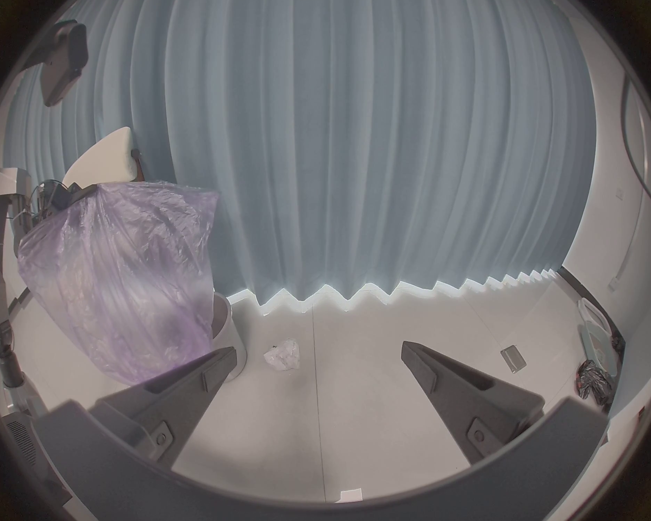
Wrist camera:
How far does point (341, 239) lie from the point of view of this shot?
It's roughly 65.5 cm from the lens.
Is point (347, 213) farther from the camera than point (441, 267), or is it the other way around?
Point (441, 267) lies farther out.
Which object lies further away from the lens, point (365, 428) or point (385, 327)?
Point (385, 327), I'd say.
For this image, determine the depth of point (178, 171).
Roughly 43.6 cm from the viewpoint.
How far from the camera would you say point (415, 288) is?
Roughly 89.2 cm from the viewpoint.
